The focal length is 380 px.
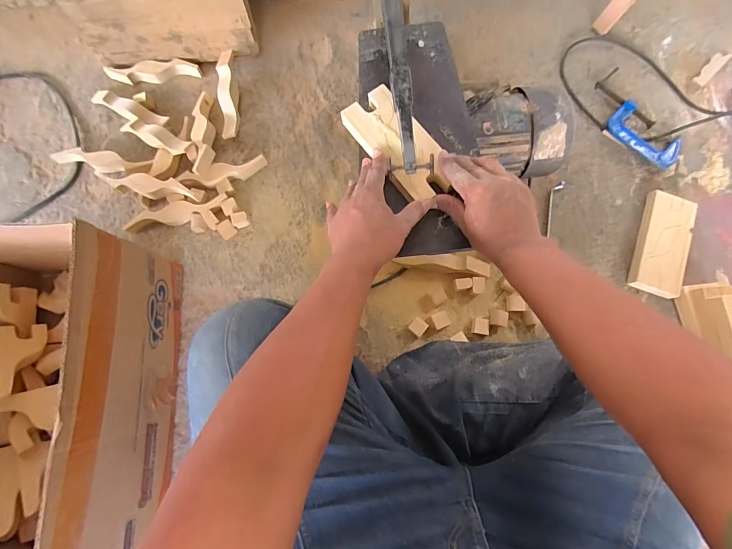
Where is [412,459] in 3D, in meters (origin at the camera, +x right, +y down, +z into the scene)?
(0.048, 0.189, 0.388)

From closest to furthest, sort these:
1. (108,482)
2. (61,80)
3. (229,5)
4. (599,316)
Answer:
(599,316) < (108,482) < (229,5) < (61,80)

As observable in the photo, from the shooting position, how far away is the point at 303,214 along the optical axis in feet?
2.269

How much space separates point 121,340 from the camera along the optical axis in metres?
0.490

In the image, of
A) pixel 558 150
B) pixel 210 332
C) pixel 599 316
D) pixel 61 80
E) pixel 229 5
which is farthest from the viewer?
pixel 61 80

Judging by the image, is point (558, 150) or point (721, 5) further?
point (721, 5)

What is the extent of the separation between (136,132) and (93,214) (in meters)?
0.168

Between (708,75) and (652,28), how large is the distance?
5.77 inches

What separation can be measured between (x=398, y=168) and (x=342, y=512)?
38.7 cm

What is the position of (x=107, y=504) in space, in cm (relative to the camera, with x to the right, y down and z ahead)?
(-31.1, 27.6, 45.8)

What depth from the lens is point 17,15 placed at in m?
0.755

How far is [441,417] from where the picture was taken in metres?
0.522

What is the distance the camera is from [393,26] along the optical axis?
48.9 centimetres

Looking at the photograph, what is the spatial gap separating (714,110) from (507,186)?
0.615 metres

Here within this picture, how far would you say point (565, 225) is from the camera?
27.26 inches

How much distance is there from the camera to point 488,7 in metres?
0.791

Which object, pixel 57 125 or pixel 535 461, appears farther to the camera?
pixel 57 125

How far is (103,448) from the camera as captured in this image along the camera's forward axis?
1.486 feet

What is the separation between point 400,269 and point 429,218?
0.182m

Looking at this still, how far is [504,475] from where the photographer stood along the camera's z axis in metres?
0.395

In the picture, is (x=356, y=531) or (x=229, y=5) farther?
(x=229, y=5)

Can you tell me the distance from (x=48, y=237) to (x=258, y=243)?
0.337m

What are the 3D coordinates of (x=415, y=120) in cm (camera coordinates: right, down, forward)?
(6.7, -20.9, 51.9)
